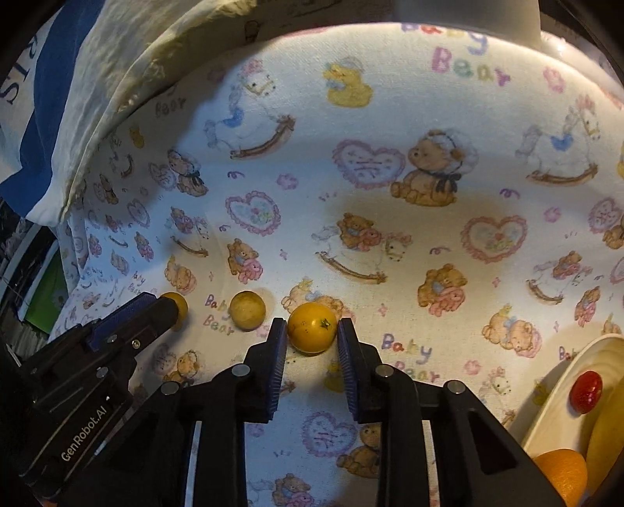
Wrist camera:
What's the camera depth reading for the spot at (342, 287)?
Around 14.4 cm.
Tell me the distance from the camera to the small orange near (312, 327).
11.8 cm.
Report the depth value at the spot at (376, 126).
It's roughly 7.2 cm from the lens.
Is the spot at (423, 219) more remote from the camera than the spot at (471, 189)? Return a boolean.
True
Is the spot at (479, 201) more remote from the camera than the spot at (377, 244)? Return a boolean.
False
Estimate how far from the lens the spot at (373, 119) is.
Looks like 7.0 cm.
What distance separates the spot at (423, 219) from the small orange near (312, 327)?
roughly 7.5 cm
